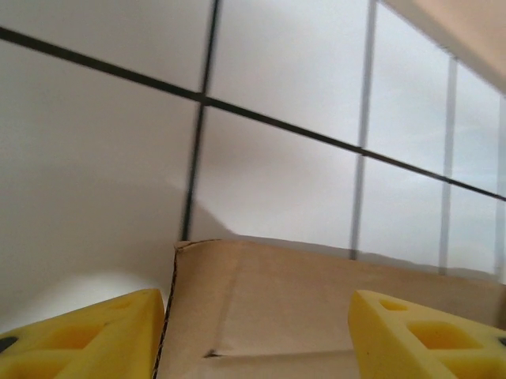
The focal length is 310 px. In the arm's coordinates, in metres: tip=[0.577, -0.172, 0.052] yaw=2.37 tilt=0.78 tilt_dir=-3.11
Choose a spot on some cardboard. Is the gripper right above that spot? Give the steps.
Cardboard: pixel (258, 311)
Going straight down, the gripper lands at: (202, 282)
Error right in the picture ≈ 0.027 m
Error up in the picture ≈ -0.017 m
Picture right, in the arm's axes = (cos(yaw), sin(yaw)) = (cos(2.37), sin(2.37)) = (-0.717, 0.697)
Picture up, in the arm's axes = (-sin(yaw), cos(yaw)) = (-0.697, -0.717)
Move = error right * picture right + error up * picture up = 0.027 * (-0.717, 0.697) + (-0.017) * (-0.697, -0.717) = (-0.008, 0.031) m
Target = tip + move = (0.577, -0.172) + (-0.008, 0.031) = (0.569, -0.141) m
Distance to move = sqrt((-0.008)^2 + 0.031^2) = 0.032 m
Lined up (within 0.02 m)? 0.032 >= 0.02, so no
